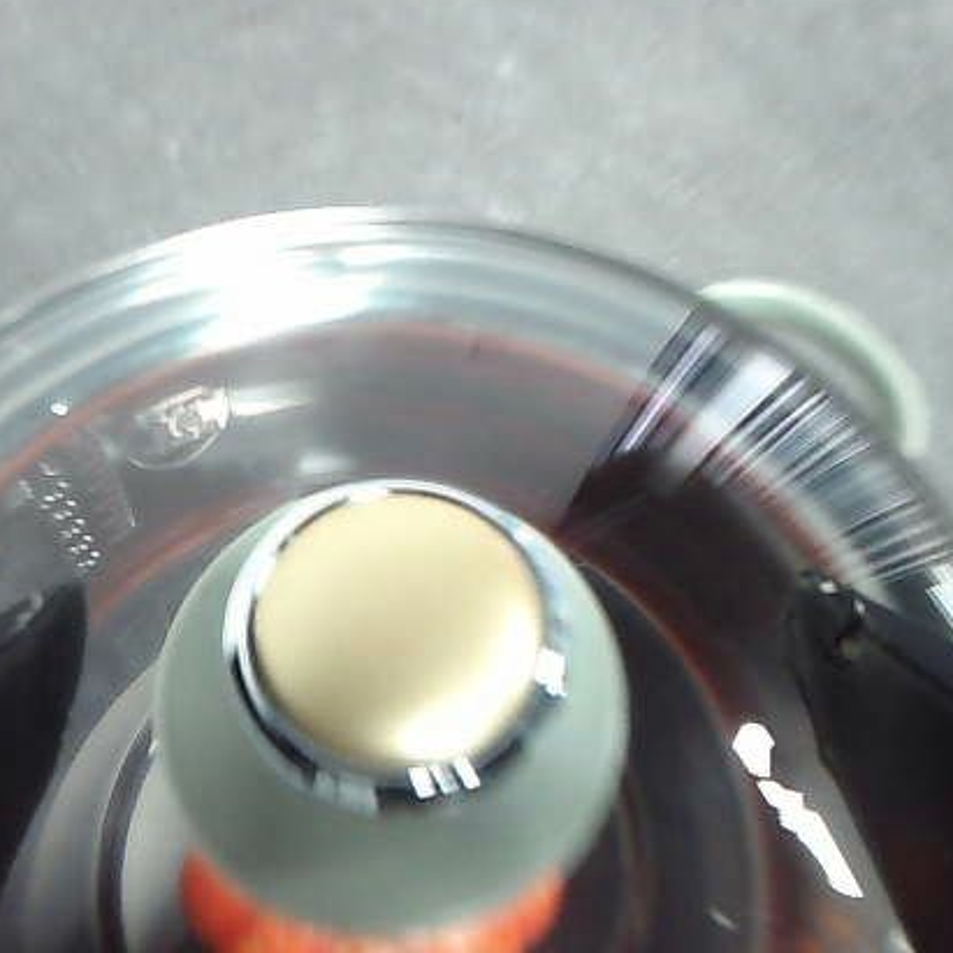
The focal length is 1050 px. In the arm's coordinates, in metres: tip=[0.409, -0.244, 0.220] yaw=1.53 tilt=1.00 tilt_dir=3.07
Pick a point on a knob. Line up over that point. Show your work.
Knob: pixel (381, 914)
Going straight down, the gripper lands at: (437, 650)
Offset right in the image: about -0.008 m
Offset up in the image: about -0.028 m
Image right, in the arm's axes = (cos(yaw), sin(yaw)) = (cos(1.53), sin(1.53)) = (0.041, 0.999)
Image up, in the arm's axes = (-sin(yaw), cos(yaw)) = (-0.999, 0.041)
Move = offset right * image right + offset up * image up = -0.008 * (0.041, 0.999) + (-0.028) * (-0.999, 0.041) = (0.028, -0.009) m
Goal = tip + move = (0.409, -0.244) + (0.028, -0.009) = (0.437, -0.253) m
Distance to move = sqrt(0.028^2 + (-0.009)^2) = 0.029 m
Already lined up (within 0.02 m)? 0.029 >= 0.02, so no
